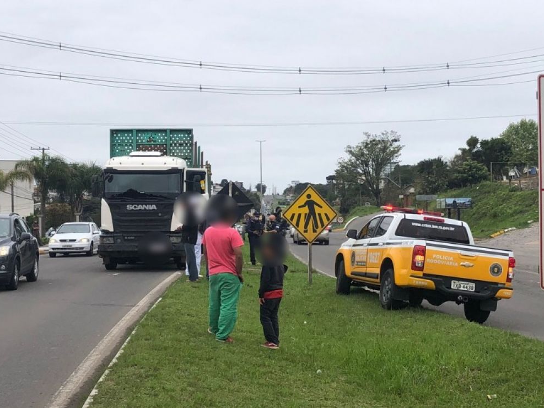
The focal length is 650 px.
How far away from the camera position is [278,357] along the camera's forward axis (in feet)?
24.0

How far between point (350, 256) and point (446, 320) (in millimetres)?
3984

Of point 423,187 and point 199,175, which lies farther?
point 423,187

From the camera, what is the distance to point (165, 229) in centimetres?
1881

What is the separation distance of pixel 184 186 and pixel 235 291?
1149 cm

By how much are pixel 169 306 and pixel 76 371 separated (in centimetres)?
357

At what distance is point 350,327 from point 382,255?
2.35 metres

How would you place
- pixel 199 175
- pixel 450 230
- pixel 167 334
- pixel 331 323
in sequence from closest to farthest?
1. pixel 167 334
2. pixel 331 323
3. pixel 450 230
4. pixel 199 175

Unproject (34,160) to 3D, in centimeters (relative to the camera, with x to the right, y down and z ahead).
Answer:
(-1789, -327, 4902)

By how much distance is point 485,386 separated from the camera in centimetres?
642

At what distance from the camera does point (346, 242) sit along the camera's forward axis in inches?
569

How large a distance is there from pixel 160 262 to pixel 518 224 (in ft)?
109

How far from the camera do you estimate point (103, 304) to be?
1221 centimetres

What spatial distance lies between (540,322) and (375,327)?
3.58m

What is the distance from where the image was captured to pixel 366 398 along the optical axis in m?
6.13

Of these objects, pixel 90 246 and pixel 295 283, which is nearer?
pixel 295 283

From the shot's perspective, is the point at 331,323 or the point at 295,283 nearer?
the point at 331,323

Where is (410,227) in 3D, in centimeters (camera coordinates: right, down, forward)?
(254, 44, 1195)

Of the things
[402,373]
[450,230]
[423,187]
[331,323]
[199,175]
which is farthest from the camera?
[423,187]

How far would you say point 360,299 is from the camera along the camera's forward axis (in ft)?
42.7

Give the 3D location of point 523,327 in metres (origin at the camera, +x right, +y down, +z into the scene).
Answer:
(4.17, 2.04, 10.80)

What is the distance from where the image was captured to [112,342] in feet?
27.6

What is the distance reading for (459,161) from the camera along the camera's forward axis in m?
78.4
